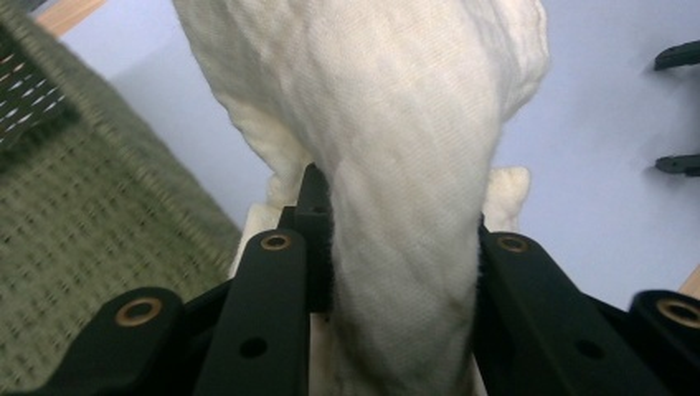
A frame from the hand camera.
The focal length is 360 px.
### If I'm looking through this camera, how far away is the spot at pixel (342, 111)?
Approximately 2.8 inches.

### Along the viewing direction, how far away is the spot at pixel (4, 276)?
Approximately 10.0 inches.

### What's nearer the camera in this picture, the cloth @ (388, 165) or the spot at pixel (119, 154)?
The cloth @ (388, 165).

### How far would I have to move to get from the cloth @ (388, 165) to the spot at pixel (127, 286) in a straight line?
Approximately 10.5 inches.

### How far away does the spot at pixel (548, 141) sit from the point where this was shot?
Approximately 12.0 inches.

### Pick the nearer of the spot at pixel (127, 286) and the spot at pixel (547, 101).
The spot at pixel (127, 286).

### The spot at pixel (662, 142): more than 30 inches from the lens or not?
Nope.

